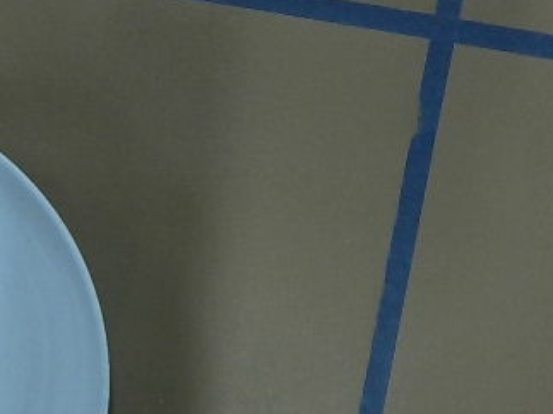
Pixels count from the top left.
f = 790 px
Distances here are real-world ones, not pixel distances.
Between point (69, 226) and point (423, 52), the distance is 166 millimeters.
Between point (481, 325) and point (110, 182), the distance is 166 millimeters.
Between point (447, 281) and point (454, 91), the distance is 79 millimeters.
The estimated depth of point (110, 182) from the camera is 333 millimeters.
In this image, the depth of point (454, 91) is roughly 330 millimeters.
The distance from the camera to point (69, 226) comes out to 336 millimeters.
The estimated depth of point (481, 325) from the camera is 342 millimeters.
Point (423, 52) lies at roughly 328 millimeters from the camera.
